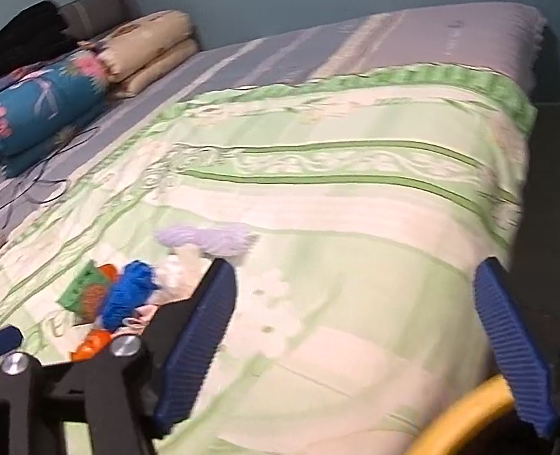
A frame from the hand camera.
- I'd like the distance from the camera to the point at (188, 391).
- around 3 inches
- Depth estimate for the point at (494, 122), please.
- around 23 inches
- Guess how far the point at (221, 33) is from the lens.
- around 83 inches
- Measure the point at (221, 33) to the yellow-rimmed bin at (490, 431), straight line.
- around 90 inches
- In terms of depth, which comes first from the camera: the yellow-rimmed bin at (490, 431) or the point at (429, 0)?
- the yellow-rimmed bin at (490, 431)
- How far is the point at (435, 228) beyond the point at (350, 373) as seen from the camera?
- around 4 inches
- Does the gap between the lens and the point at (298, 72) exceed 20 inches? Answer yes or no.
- yes
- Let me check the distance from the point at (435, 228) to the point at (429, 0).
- around 55 inches
